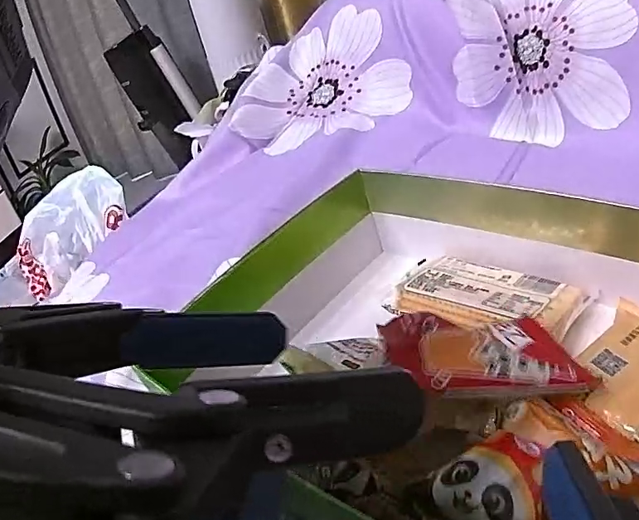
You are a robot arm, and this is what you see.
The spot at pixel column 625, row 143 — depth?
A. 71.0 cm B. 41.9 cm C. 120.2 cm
B. 41.9 cm
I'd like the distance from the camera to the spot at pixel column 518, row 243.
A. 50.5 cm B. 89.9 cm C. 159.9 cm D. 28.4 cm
D. 28.4 cm
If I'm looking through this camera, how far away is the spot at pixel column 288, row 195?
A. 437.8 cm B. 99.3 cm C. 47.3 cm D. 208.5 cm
C. 47.3 cm
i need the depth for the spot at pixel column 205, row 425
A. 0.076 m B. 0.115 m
A. 0.076 m
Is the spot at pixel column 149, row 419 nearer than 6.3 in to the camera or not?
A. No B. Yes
B. Yes
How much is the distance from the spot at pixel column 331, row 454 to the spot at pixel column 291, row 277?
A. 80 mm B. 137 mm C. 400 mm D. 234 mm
D. 234 mm
